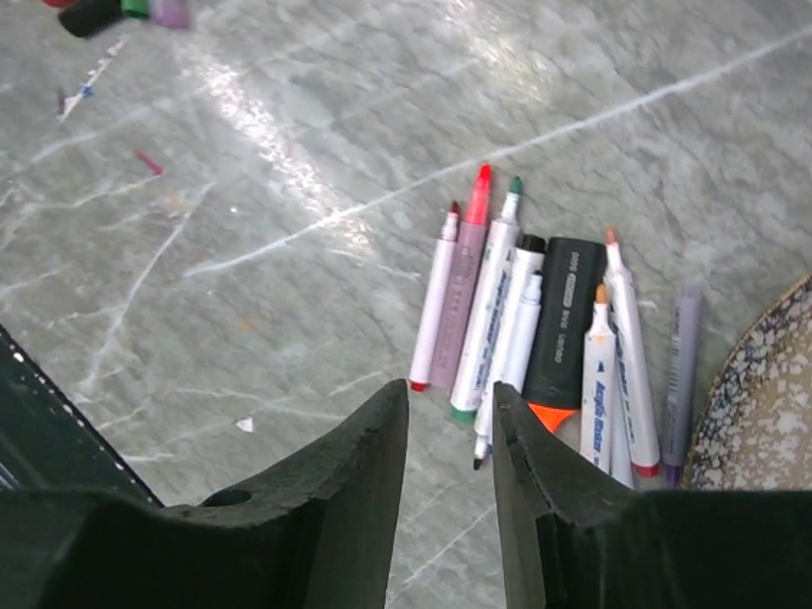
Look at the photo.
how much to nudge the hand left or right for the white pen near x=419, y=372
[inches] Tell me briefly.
It's 0.7 in to the left.

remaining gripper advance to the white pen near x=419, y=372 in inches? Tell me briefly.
The white pen near x=419, y=372 is 2.7 in ahead.

